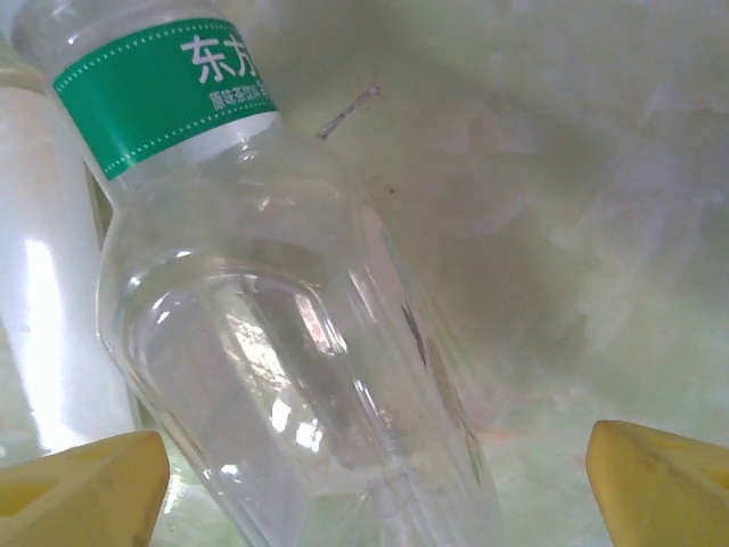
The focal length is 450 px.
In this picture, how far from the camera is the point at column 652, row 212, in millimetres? 122mm
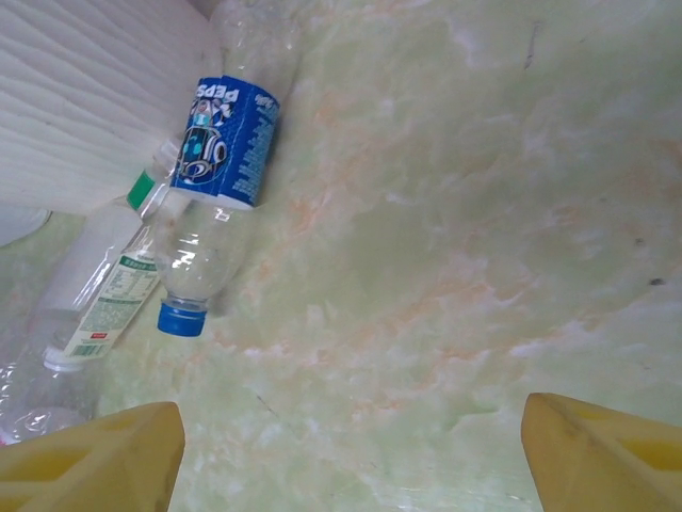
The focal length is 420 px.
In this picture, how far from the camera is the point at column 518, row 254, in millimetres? 204mm
